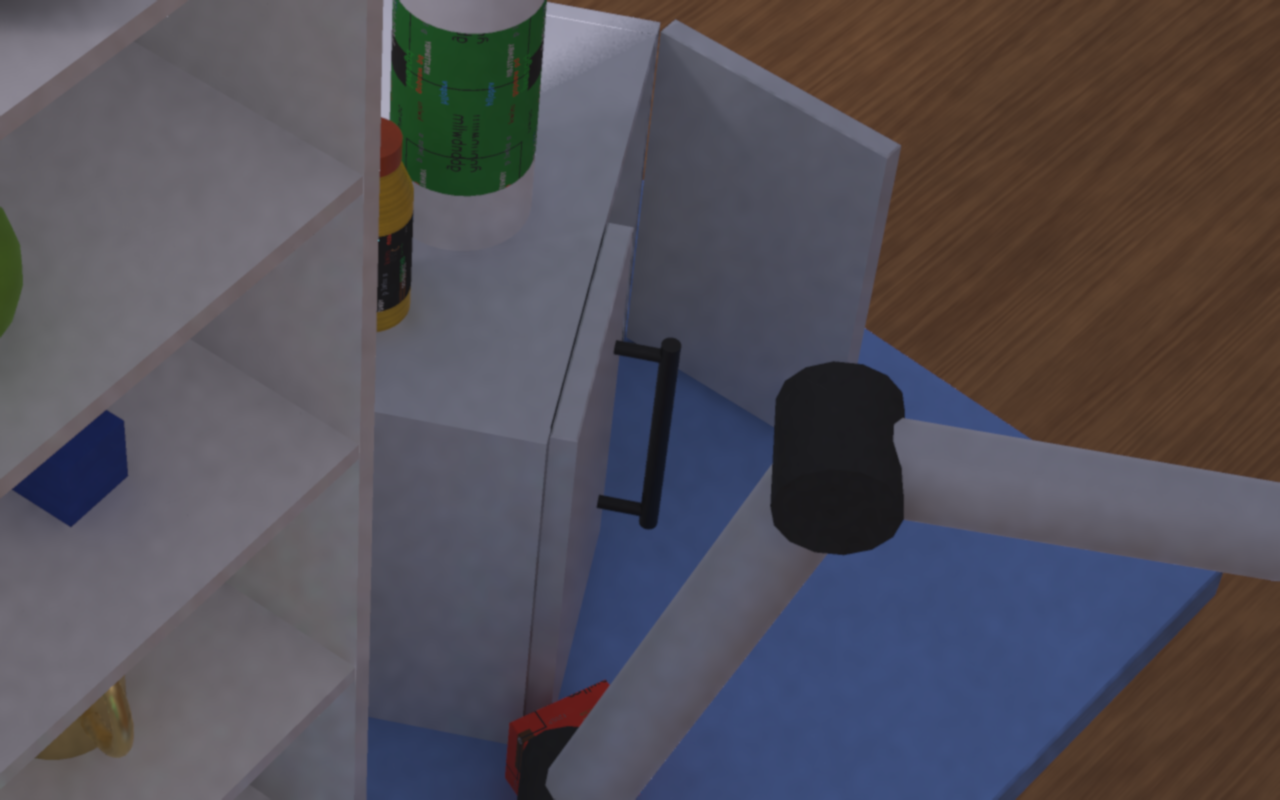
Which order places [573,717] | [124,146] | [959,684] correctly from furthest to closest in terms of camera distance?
[959,684] → [573,717] → [124,146]

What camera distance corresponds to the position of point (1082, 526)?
130.1 centimetres

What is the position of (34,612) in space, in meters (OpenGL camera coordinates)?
(-0.257, -0.090, -1.263)

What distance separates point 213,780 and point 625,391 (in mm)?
503

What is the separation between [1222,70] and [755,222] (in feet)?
6.027

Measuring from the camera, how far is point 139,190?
119.8 cm

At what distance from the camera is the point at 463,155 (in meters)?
1.498

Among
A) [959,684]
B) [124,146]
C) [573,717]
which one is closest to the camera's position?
[124,146]

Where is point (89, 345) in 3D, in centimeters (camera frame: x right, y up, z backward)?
(-21.1, 2.1, -114.1)

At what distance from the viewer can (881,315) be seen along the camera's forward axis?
3.132m

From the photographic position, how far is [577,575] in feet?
5.397

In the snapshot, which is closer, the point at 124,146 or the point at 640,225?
the point at 124,146

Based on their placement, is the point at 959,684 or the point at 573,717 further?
the point at 959,684

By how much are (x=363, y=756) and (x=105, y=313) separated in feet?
1.447

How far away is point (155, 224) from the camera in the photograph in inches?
46.71

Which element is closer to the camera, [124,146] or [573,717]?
[124,146]

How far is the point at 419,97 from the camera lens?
1478 mm

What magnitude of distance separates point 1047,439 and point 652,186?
1.346 meters

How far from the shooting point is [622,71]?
1652 mm

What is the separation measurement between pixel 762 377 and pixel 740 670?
196mm

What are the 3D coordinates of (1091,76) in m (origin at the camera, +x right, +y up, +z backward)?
(0.517, 0.370, -3.411)

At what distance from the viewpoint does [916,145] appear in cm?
331.0
